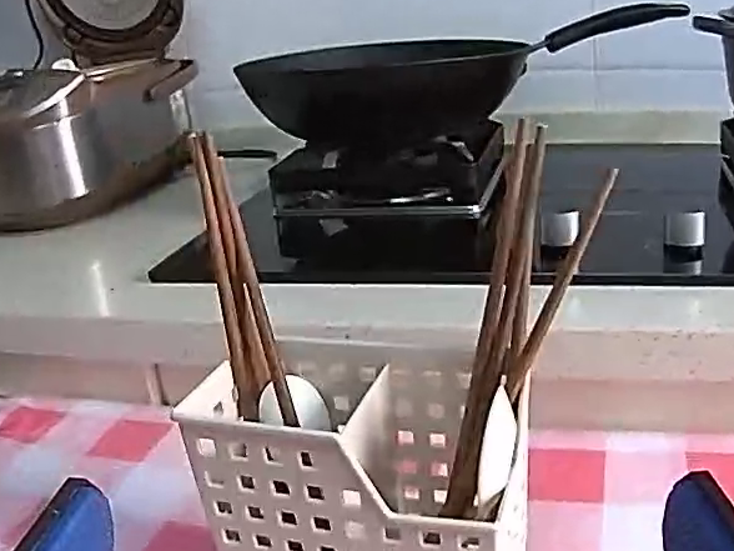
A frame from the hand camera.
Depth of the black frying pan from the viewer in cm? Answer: 68 centimeters
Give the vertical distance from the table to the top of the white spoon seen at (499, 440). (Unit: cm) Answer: 14 centimeters
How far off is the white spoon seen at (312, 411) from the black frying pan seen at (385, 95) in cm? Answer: 38 centimeters
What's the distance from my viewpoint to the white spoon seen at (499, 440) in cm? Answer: 32 centimeters
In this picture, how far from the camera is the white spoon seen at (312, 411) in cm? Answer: 38 centimeters
